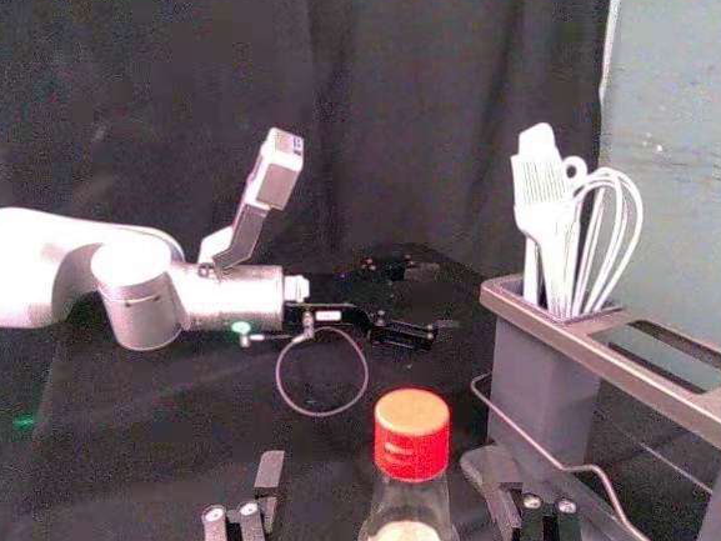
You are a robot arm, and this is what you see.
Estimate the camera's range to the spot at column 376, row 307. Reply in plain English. The camera is 42.3 cm from the spot at column 376, row 307.
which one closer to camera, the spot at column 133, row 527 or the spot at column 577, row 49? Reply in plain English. The spot at column 133, row 527, it seems.
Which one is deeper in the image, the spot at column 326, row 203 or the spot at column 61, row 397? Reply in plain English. That's the spot at column 326, row 203.
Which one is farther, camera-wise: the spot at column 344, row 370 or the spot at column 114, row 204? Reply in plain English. I think the spot at column 114, row 204.
